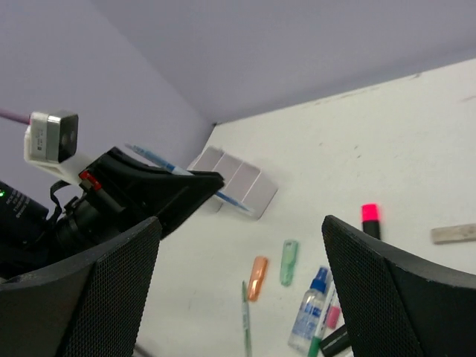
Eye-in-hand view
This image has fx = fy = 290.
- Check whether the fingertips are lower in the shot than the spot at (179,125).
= yes
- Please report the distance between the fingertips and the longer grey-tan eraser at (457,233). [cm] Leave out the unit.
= 38
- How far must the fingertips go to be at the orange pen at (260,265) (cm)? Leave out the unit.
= 44
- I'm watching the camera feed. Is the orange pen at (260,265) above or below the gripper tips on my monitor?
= below
